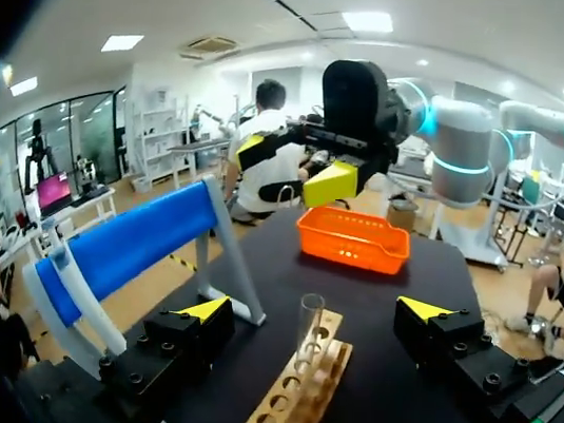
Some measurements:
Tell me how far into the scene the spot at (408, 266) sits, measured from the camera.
about 52.3 centimeters

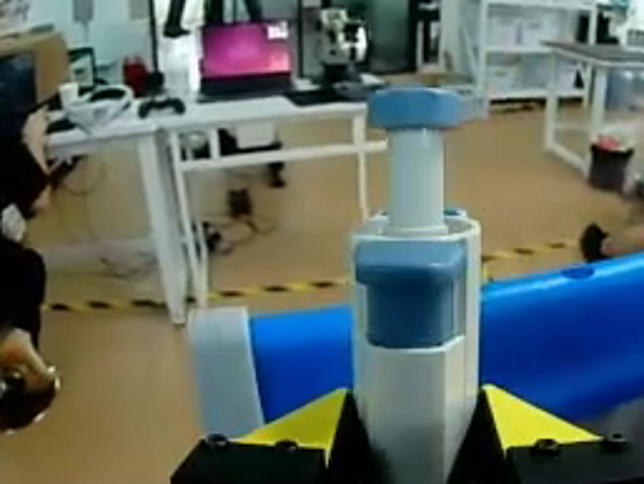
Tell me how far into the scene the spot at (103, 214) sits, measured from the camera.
about 280.4 centimeters

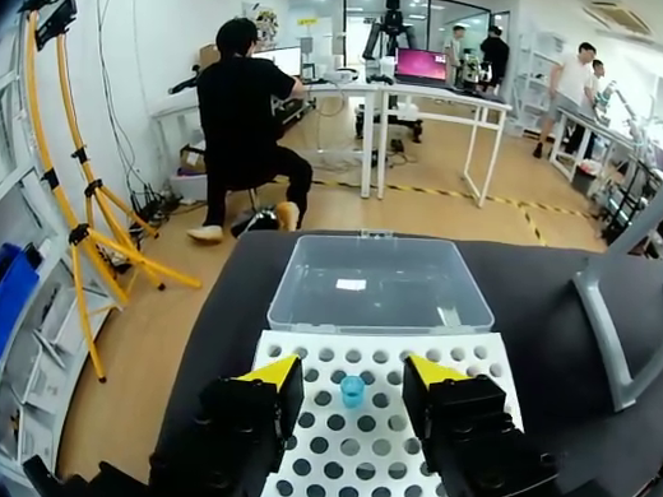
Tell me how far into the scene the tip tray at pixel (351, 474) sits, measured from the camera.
about 8.0 centimeters

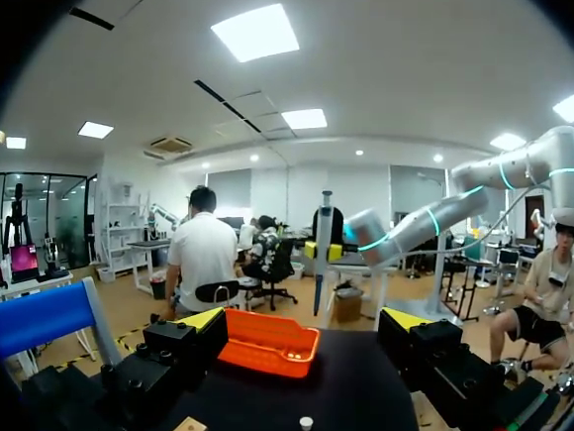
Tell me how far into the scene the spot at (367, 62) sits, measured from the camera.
about 155.3 centimeters

